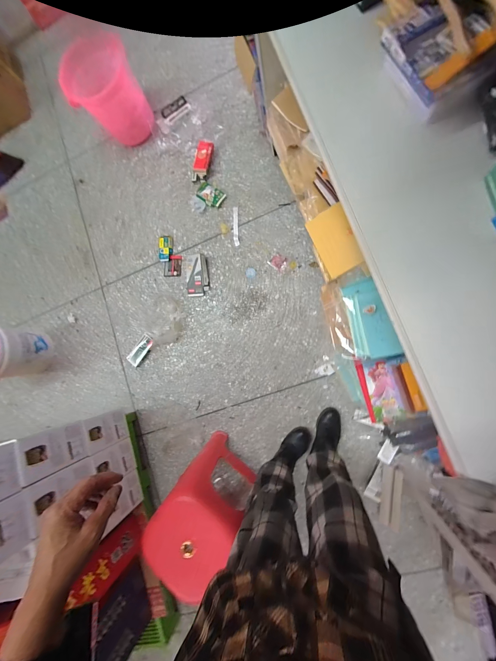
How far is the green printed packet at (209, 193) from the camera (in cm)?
124.3
